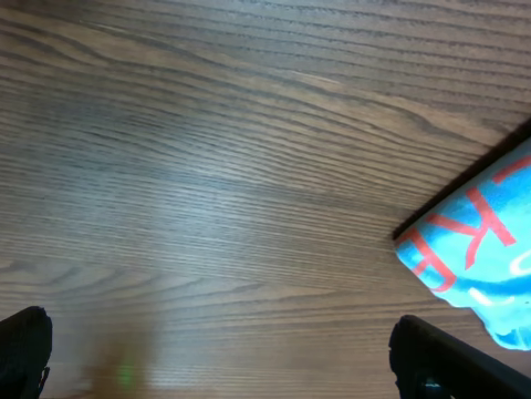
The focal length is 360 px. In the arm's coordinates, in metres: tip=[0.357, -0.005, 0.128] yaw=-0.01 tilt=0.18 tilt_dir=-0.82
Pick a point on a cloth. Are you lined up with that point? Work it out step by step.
Cloth: at (486, 248)
Going straight down, the gripper lands at: (193, 128)
Gap right in the image ≈ 0.204 m
Gap up in the image ≈ -0.086 m
Image right, in the arm's axes = (cos(yaw), sin(yaw)) = (cos(-0.01), sin(-0.01)) = (1.000, -0.010)
Image up, in the arm's axes = (-sin(yaw), cos(yaw)) = (0.010, 1.000)
Move = gap right * image right + gap up * image up = 0.204 * (1.000, -0.010) + (-0.086) * (0.010, 1.000) = (0.203, -0.088) m
New position = tip + move = (0.357, -0.005) + (0.203, -0.088) = (0.560, -0.093) m
Length of the move = sqrt(0.203^2 + (-0.088)^2) = 0.221 m
Lined up (within 0.02 m)? 0.221 >= 0.02, so no
